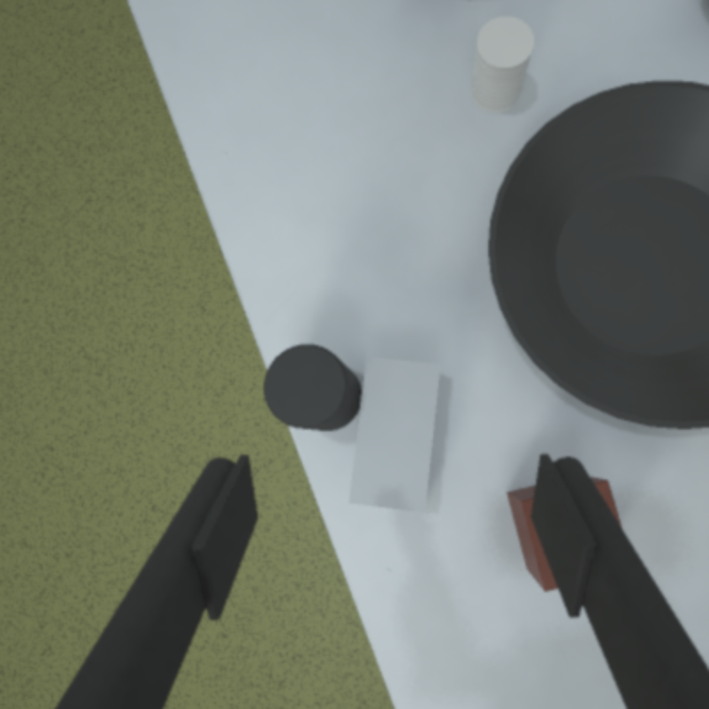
- the depth at the block @ (395, 434)?
- About 7.7 inches.
- Align with the cylinder: left or right?
- Left.
- The gripper should point straight at the plate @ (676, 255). How far must it move in each in-plane direction?
- Right by 5.0 inches, then up by 0.9 inches.
- In tool terms, how much left/right and up/down until the tool tip points at pixel (547, 108)?
- Right by 3.0 inches, then up by 3.3 inches.
